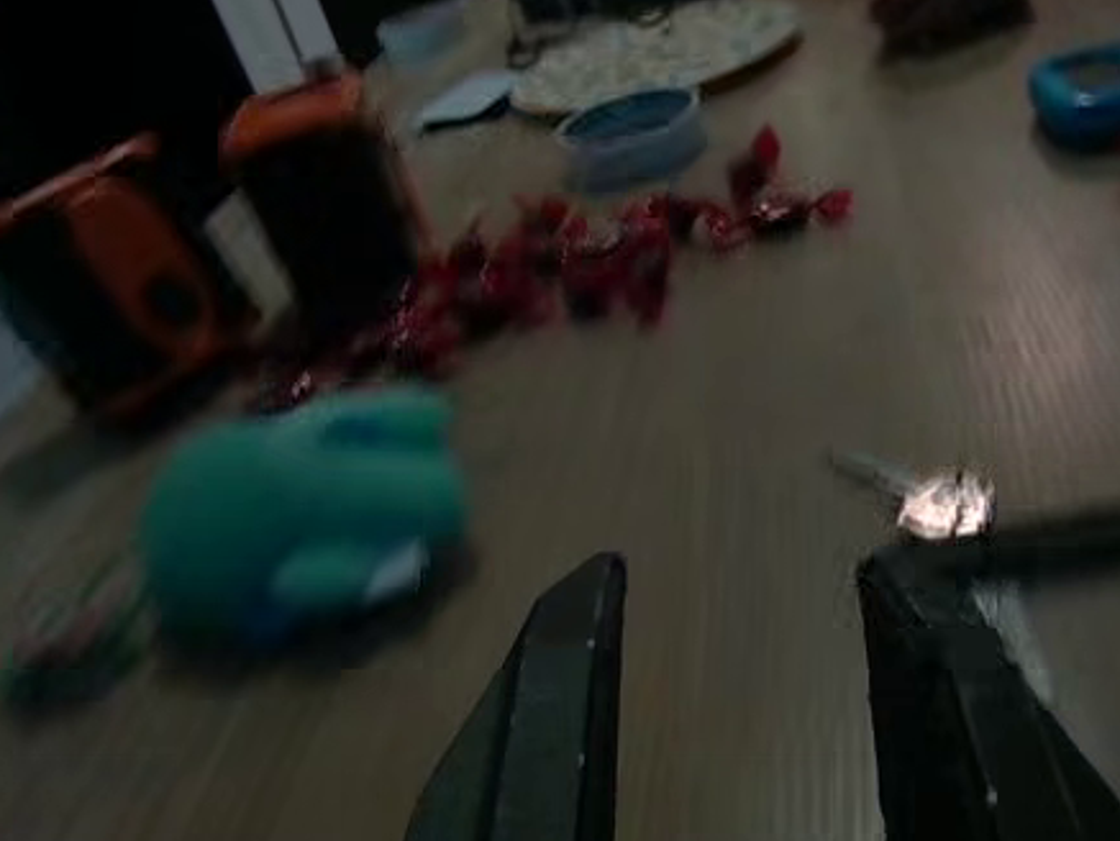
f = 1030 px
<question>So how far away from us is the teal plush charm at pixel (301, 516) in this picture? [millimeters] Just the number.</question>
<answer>279</answer>
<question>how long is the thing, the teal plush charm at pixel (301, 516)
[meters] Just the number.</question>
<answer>0.089</answer>
